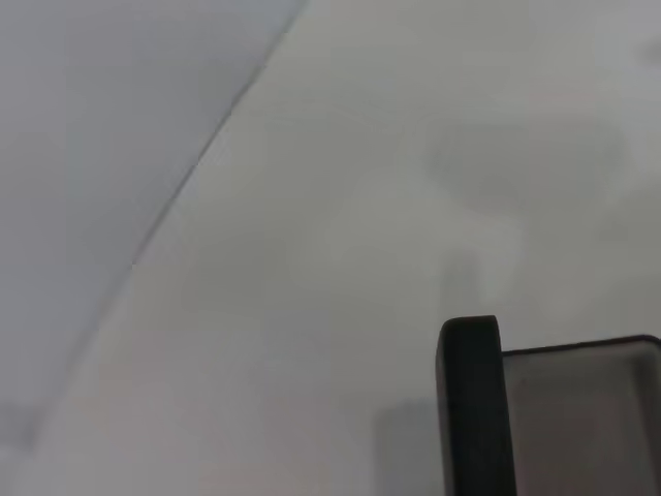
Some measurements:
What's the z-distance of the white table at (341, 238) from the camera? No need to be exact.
~16 in
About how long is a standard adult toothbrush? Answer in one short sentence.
A standard adult toothbrush is about 19 centimetres long.
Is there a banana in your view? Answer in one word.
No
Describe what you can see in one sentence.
A dark object with a thick black edge and a greyish-brown flat area sits at the lower right over a mostly bare, pale surface, with a thin diagonal line at the upper left.
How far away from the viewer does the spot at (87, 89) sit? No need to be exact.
~14 in
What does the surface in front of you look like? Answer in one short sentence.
It is a plain, pale grey-white surface with soft shadows and reflections.
